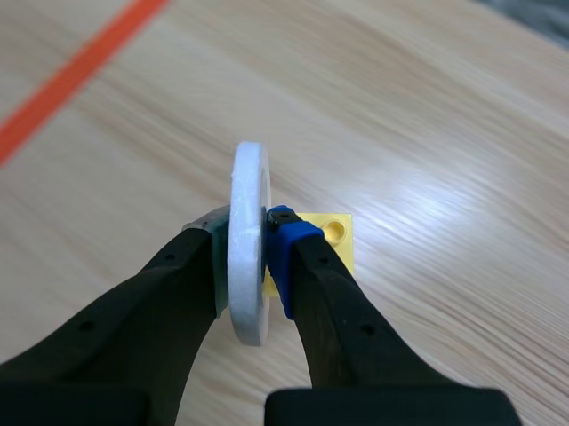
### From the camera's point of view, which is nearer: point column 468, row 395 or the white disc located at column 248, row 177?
point column 468, row 395

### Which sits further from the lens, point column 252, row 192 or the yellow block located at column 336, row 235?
the yellow block located at column 336, row 235

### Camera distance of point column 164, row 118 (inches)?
8.6 inches

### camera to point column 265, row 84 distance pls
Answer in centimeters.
23.1 centimeters

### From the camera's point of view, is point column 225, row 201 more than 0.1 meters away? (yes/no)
yes

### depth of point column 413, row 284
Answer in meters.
0.200 meters

